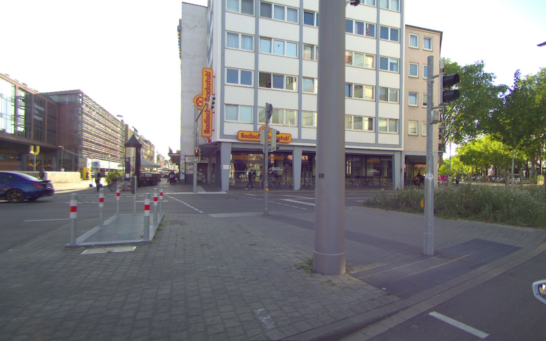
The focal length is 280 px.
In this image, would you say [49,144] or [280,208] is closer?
[280,208]

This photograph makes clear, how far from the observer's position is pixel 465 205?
9743mm

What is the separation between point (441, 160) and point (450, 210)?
5920 cm

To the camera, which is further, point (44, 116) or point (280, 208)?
point (44, 116)

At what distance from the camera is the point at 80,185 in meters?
29.1

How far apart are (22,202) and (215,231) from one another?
10.9 meters

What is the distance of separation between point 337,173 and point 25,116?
71.9m

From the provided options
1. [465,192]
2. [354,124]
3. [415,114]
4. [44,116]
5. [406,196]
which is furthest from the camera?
[44,116]

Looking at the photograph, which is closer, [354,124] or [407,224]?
[407,224]

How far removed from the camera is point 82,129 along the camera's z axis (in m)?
68.4

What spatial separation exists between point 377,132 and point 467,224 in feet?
62.0

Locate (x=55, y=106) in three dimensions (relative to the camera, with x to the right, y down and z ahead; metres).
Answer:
(-52.64, -15.14, 67.16)

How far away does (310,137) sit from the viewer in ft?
79.4

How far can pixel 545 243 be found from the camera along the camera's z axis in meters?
6.66

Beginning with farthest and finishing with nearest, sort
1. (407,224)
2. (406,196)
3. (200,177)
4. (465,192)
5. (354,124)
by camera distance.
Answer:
(200,177)
(354,124)
(406,196)
(465,192)
(407,224)

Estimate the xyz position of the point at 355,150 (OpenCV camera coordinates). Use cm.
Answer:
(806, -214, 2792)

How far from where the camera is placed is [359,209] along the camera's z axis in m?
12.0

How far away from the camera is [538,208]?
7906mm

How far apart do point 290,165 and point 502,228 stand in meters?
22.2

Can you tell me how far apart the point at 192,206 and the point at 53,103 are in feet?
239

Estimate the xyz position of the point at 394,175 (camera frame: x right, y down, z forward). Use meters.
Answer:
(11.76, 0.30, 27.48)

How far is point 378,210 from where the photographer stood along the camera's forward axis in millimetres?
11408

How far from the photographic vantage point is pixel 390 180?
27.7 meters
